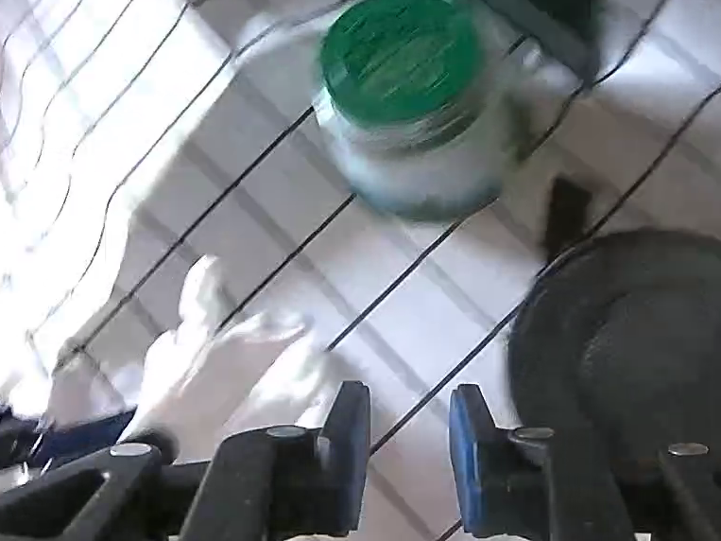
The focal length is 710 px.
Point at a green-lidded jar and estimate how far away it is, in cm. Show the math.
Position in the image: (414, 105)
Edges: (324, 131), (504, 80)
Span in pixels = √((504 - 324)² + (131 - 80)²) = 187 px
Actual span ≈ 7.0 cm
Distance = focal length · actual span / span in pixels = 710 · 7.0 / 187 = 26.6 cm
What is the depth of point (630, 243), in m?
0.28
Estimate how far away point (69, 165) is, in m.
0.35
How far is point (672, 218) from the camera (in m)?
0.28
